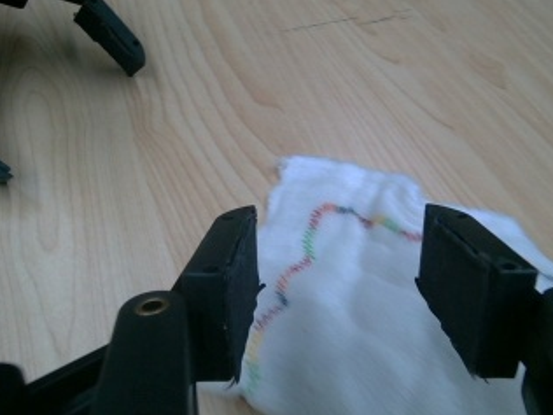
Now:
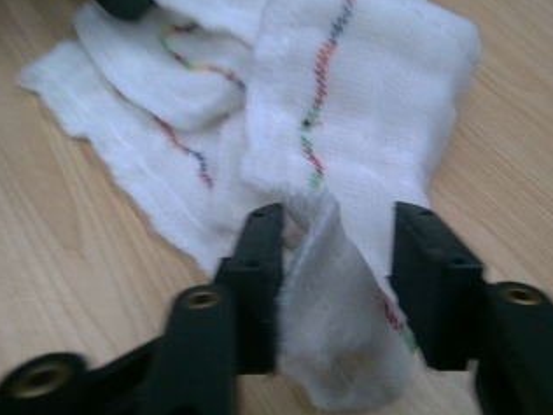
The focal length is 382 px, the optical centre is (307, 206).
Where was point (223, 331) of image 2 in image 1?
on the gripper
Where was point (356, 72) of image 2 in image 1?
out of view
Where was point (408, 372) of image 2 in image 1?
out of view
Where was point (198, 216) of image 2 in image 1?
out of view
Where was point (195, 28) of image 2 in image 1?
out of view
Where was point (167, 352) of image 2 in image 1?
on the gripper
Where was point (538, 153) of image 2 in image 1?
out of view
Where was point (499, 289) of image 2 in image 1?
on the gripper
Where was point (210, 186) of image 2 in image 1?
out of view
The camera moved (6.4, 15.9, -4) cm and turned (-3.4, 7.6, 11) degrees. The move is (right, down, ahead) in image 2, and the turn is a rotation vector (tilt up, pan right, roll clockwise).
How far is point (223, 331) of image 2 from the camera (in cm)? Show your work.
Same point in image 1: it moves with the camera, so can't triangulate
Depth ≈ 5.9 cm
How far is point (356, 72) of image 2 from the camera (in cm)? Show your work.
Same point in image 1: out of view, so can't triangulate
Depth ≈ 14.7 cm
